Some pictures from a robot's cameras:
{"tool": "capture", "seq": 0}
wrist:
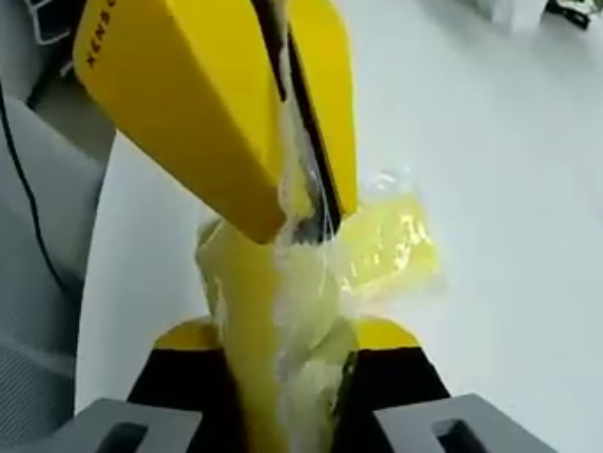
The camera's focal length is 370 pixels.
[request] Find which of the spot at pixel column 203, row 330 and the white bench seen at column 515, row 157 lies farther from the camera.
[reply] the white bench seen at column 515, row 157
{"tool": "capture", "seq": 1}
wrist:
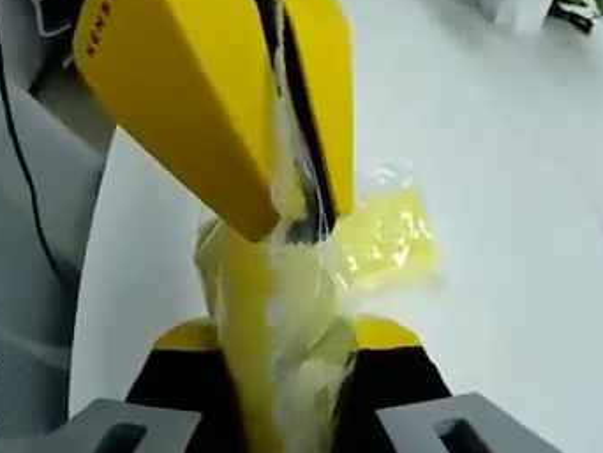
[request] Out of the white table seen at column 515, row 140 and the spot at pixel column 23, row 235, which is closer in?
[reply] the spot at pixel column 23, row 235
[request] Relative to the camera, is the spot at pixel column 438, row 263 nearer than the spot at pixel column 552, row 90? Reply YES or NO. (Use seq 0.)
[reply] YES
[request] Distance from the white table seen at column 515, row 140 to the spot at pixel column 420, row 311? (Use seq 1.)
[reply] 25.6 cm
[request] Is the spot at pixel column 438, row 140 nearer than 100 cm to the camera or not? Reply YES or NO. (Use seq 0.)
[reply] YES
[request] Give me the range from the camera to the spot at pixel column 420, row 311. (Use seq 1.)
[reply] 30.9 cm
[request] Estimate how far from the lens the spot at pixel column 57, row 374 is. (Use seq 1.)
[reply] 28.7 cm
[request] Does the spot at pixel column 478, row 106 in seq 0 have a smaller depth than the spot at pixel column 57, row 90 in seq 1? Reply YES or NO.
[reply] YES
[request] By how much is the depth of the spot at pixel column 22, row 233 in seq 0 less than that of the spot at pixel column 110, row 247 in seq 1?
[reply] 5.9 cm
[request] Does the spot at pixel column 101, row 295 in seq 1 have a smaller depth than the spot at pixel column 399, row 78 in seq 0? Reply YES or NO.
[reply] YES
